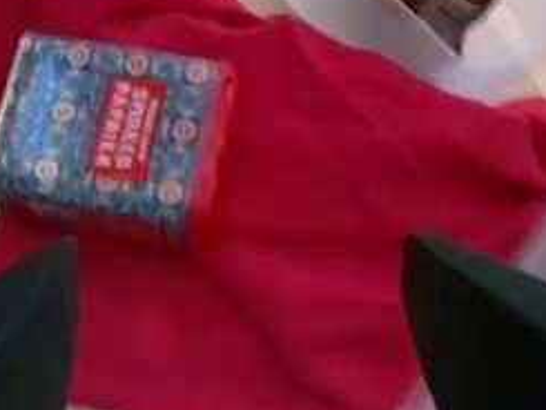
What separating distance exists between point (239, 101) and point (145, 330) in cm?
9.7

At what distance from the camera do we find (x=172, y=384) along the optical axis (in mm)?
267

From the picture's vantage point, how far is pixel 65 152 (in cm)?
24.8

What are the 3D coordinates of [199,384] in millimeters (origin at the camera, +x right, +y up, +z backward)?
(-28, -65, -268)

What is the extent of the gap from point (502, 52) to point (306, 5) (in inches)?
3.60

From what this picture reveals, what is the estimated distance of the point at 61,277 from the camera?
3.71 inches

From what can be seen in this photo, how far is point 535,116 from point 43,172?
0.617 feet

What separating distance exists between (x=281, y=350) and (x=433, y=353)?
17.9cm

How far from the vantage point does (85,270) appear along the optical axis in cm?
27.3

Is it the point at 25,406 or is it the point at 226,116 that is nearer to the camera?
the point at 25,406

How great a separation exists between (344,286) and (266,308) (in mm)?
30

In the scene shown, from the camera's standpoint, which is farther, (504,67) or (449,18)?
(504,67)

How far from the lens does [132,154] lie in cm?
24.8

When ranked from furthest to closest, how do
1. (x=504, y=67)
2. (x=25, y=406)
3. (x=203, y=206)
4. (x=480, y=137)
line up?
1. (x=504, y=67)
2. (x=480, y=137)
3. (x=203, y=206)
4. (x=25, y=406)

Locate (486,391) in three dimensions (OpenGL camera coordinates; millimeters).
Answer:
(23, -21, -86)

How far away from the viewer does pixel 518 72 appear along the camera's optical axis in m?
0.337

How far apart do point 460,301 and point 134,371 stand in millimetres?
196

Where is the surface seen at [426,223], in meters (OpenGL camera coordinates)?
(0.057, -0.007, -0.286)

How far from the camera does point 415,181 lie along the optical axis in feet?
0.928

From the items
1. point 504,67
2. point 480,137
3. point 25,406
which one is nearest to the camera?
point 25,406

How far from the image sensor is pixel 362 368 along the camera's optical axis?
27.4 centimetres

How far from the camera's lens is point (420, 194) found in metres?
0.284

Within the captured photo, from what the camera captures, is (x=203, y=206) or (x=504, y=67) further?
(x=504, y=67)
